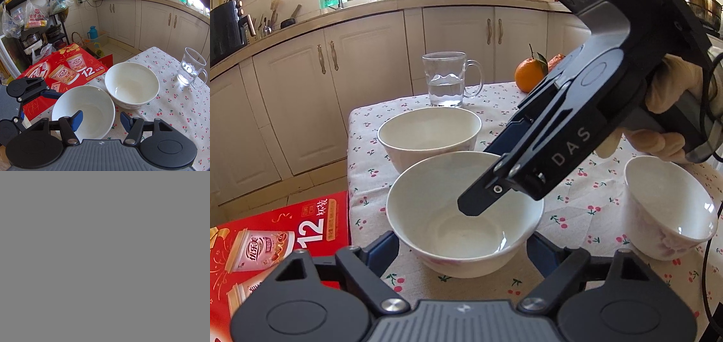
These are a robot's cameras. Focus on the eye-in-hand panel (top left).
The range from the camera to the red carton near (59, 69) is thirty-six centimetres.
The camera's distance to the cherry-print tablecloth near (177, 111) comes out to eighteen centimetres.
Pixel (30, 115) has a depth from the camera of twenty-four centimetres.
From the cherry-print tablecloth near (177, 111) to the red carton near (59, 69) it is forty-two centimetres.
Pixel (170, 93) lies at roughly twenty-one centimetres from the camera.
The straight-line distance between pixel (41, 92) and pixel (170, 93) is thirty centimetres.
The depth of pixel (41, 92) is sixteen centimetres.
